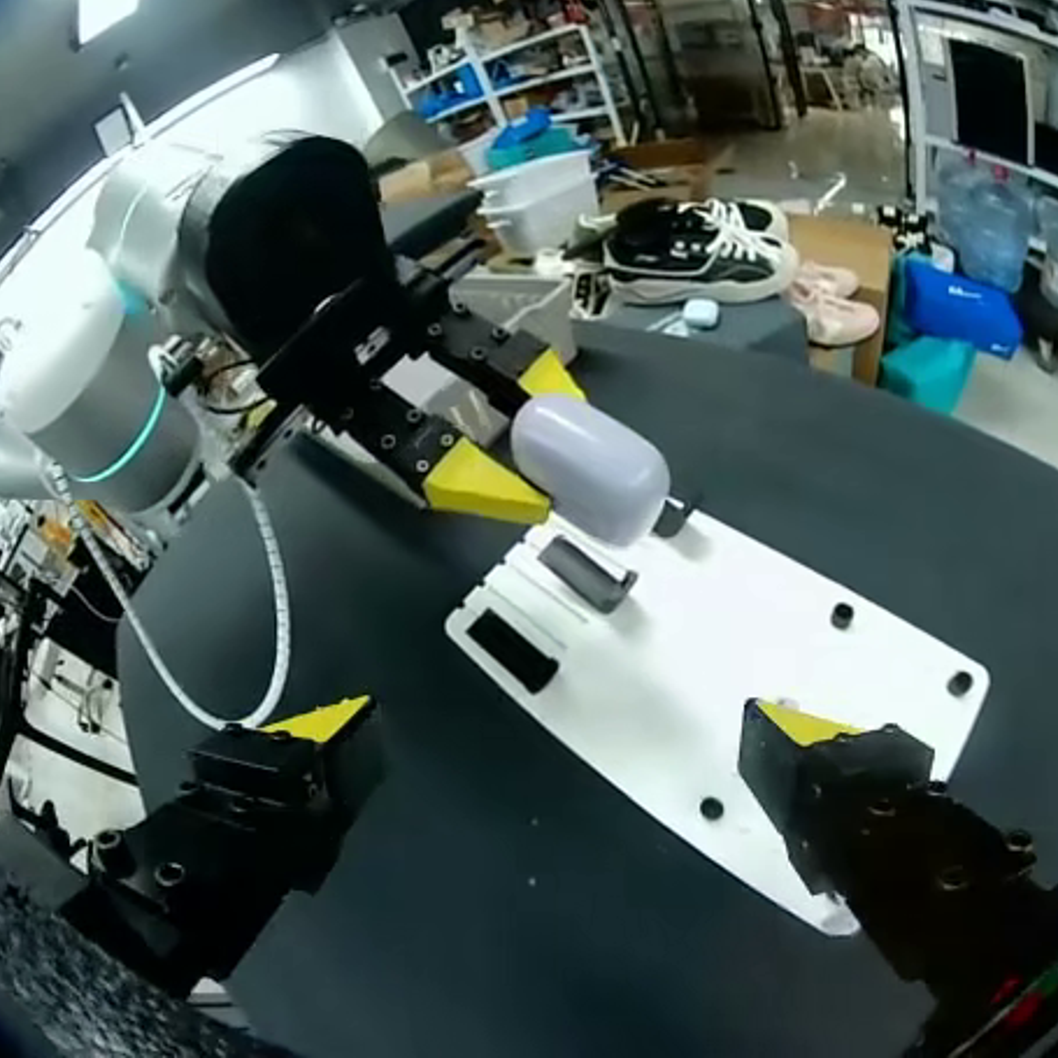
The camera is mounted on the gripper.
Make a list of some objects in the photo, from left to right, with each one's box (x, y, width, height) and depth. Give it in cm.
cardboard box: [379, 149, 95, 56], 183.1 cm
white plastic board: [446, 512, 542, 423], 24.5 cm
white plastic bin: [470, 149, 123, 60], 138.8 cm
black sneaker: [605, 223, 193, 82], 63.3 cm
pink sneaker: [786, 277, 95, 72], 67.9 cm
cardboard box: [791, 214, 102, 172], 86.3 cm
teal plastic bin: [881, 337, 93, 77], 85.3 cm

